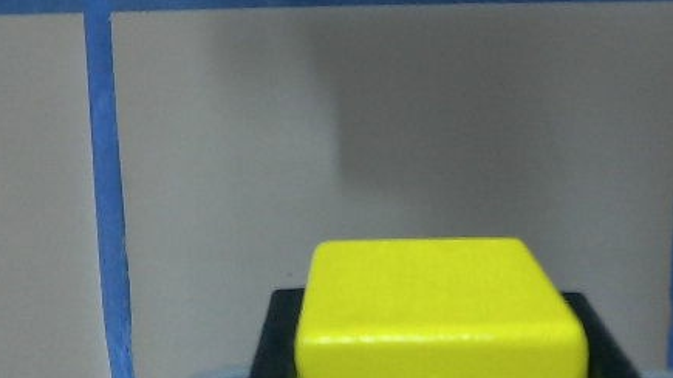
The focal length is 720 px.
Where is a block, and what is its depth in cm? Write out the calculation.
Position in the image: (441, 349)
Edges: (296, 353), (587, 353)
Size in pixels = 587 - 296 = 291 px
Actual size: about 5.0 cm
Distance from the camera = focal length * actual size / size in pixels = 720 * 5.0 / 291 = 12.4 cm
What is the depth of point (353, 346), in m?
0.129
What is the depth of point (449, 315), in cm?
13.8
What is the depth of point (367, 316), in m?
0.136
